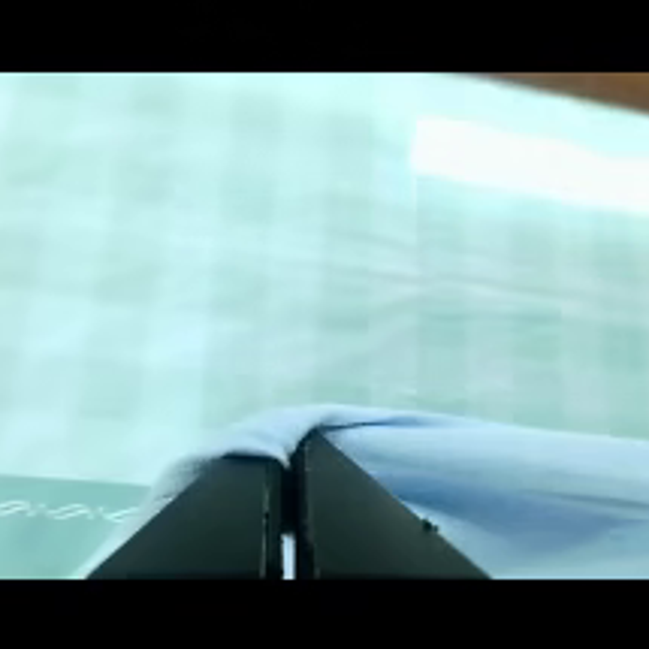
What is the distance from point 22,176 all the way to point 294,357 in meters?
0.222

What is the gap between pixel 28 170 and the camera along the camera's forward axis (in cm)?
48.8

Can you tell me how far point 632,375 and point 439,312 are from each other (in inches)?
6.35

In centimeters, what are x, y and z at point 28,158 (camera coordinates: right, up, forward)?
(-20.2, 11.4, 49.1)

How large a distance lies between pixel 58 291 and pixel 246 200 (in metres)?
0.147

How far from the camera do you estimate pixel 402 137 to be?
1.904 feet

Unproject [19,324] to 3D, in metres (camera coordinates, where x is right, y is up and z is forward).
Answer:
(-0.194, 0.000, 0.456)

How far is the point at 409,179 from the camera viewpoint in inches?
22.43

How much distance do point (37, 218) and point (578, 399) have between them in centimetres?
40.7

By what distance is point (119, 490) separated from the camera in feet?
1.441

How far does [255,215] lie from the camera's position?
0.524 metres

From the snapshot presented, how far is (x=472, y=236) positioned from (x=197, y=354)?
0.235 metres

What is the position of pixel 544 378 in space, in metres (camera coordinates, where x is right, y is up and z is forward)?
(0.164, -0.041, 0.545)

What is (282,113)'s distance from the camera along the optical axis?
0.556 metres

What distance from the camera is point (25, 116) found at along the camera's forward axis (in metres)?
0.500

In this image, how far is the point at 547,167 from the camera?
607mm

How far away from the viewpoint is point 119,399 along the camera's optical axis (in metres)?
0.458

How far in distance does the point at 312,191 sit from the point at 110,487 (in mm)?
256
